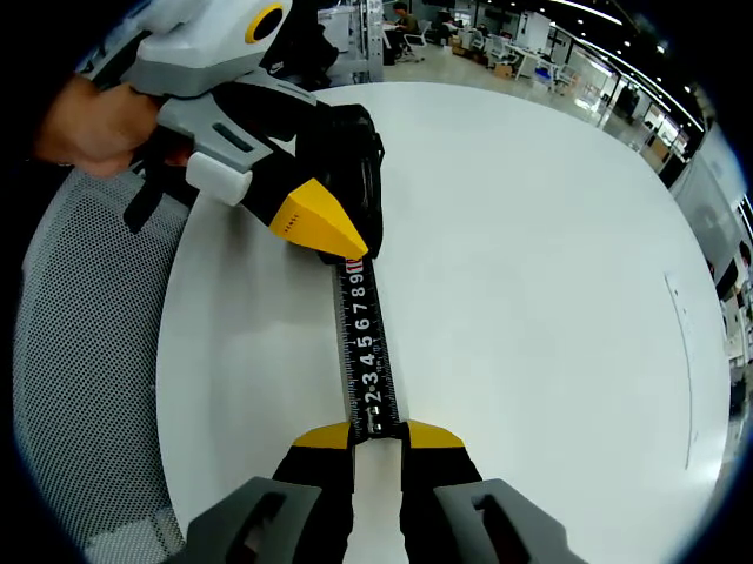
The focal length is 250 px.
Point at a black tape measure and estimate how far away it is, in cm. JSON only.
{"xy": [374, 420], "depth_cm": 10.6}
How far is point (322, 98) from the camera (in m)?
0.31
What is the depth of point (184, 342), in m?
0.14
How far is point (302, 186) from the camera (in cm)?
11.1
